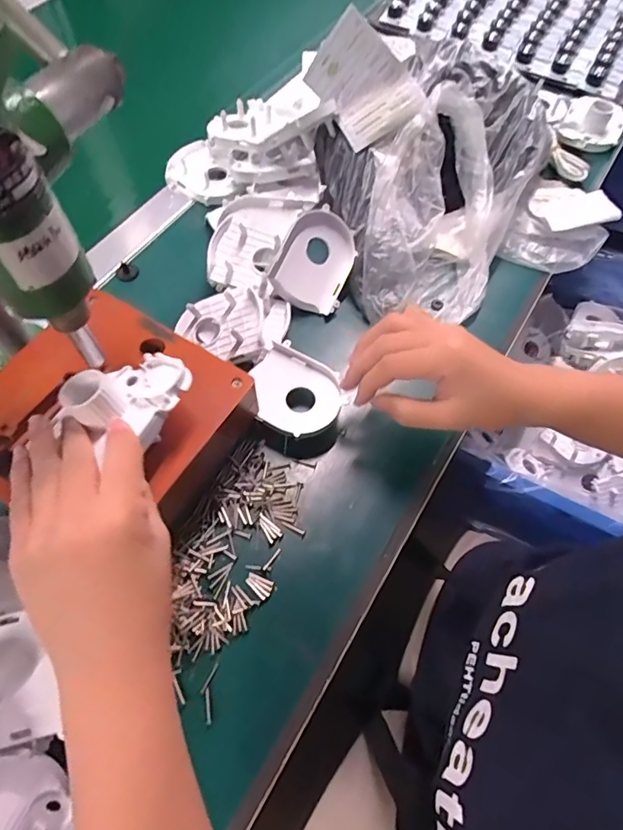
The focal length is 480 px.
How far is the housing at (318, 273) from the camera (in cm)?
43.2
